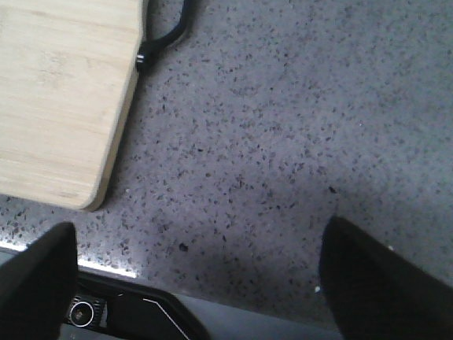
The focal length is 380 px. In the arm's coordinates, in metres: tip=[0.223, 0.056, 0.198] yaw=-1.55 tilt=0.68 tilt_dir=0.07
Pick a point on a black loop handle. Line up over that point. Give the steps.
Black loop handle: at (149, 49)
Spot straight below the gripper: (213, 257)
Gap right in the image ≈ -0.030 m
Gap up in the image ≈ 0.110 m
Image right, in the arm's axes = (cos(yaw), sin(yaw)) = (cos(-1.55), sin(-1.55)) = (0.021, -1.000)
Image up, in the arm's axes = (-sin(yaw), cos(yaw)) = (1.000, 0.021)
Move = gap right · image right + gap up · image up = -0.030 · (0.021, -1.000) + 0.110 · (1.000, 0.021) = (0.109, 0.032) m
New position = tip + move = (0.223, 0.056) + (0.109, 0.032) = (0.332, 0.088) m
Length of the move = √(0.109² + 0.032²) = 0.114 m
Lined up to begin with (within 0.02 m)? 0.114 ≥ 0.02, so no
